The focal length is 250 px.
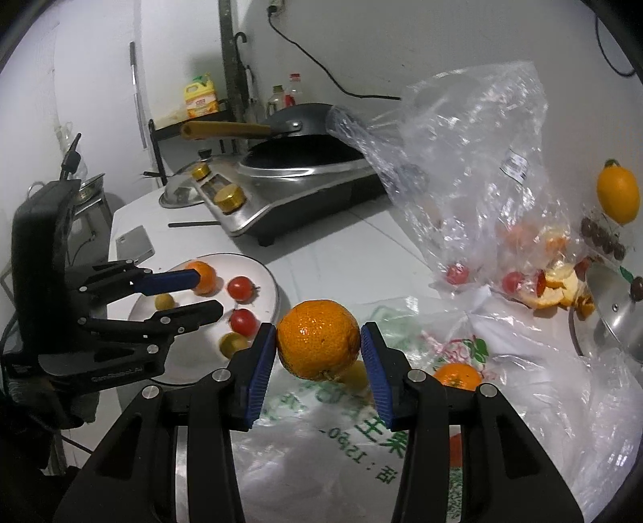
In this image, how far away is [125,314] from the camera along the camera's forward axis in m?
0.260

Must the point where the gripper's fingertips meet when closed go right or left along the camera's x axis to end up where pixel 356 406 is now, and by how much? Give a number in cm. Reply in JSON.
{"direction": "right", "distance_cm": 3.0}

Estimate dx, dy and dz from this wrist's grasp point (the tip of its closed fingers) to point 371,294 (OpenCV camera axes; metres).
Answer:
(0.059, -0.002, 0.139)

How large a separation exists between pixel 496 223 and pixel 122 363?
330 mm

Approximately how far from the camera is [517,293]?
21.0 cm

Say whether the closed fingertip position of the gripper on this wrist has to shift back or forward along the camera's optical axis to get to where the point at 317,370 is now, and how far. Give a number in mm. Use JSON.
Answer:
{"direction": "back", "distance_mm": 20}

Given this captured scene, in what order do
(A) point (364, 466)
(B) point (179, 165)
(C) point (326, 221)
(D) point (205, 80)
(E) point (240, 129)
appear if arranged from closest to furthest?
(A) point (364, 466) → (E) point (240, 129) → (C) point (326, 221) → (D) point (205, 80) → (B) point (179, 165)

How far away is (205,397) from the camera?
0.210ft

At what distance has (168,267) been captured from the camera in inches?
13.26

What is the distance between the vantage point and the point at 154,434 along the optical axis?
45 mm

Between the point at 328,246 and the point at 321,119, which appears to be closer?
the point at 328,246

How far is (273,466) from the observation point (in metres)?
0.134

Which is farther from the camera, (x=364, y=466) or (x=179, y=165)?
(x=179, y=165)

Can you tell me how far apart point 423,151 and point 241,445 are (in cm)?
32.5

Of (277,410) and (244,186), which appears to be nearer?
(277,410)

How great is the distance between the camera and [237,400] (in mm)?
68

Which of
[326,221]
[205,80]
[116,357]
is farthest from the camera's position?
[205,80]

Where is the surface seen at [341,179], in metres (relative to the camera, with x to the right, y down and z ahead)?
(0.033, -0.117, 0.331)

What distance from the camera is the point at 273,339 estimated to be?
0.364 ft

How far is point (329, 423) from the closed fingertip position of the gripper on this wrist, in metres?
0.092

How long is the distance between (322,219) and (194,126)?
0.809 feet

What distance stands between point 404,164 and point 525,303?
254mm

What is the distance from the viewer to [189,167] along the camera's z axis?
60.5 centimetres

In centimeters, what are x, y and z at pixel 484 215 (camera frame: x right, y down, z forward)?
(17.7, -5.1, 21.7)

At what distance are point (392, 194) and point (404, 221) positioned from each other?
6.4 centimetres

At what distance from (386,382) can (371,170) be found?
34.1 centimetres

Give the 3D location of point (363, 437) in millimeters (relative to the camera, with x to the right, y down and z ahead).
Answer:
(35, 131, 150)
